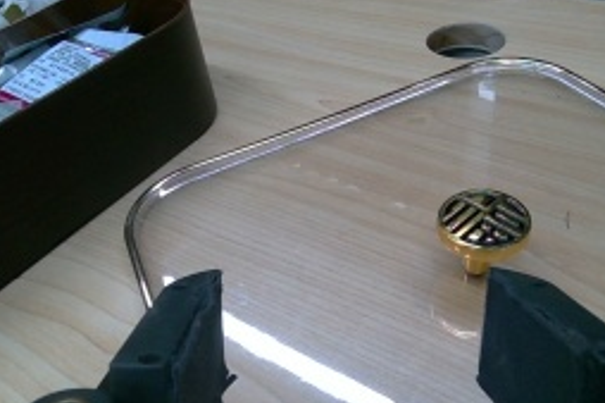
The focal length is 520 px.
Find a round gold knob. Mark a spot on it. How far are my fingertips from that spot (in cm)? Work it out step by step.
Where the fingertips would meet: pixel (349, 299), depth: about 11.2 cm
Round gold knob: pixel (482, 222), depth: about 18.6 cm
Ahead = object depth - fingertip depth = 18.6 - 11.2 = 7.4 cm
Right of the fingertips: about 5.4 cm
Down from the fingertips: about -2.3 cm
Distance = sqrt(ahead^2 + right^2 + down^2) = sqrt(7.4^2 + 5.4^2 + (-2.3)^2) = 9.4 cm
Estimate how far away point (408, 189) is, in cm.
24.6
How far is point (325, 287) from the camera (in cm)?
21.2
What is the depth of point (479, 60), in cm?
31.5
